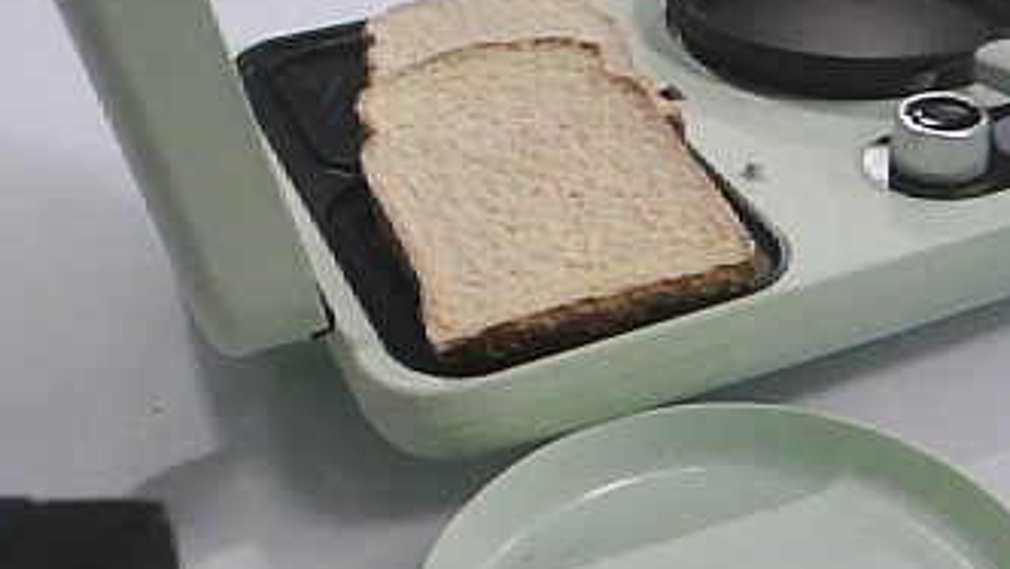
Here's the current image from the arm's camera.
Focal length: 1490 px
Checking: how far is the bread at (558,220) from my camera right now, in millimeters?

474mm

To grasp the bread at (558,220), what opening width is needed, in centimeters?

10.3cm

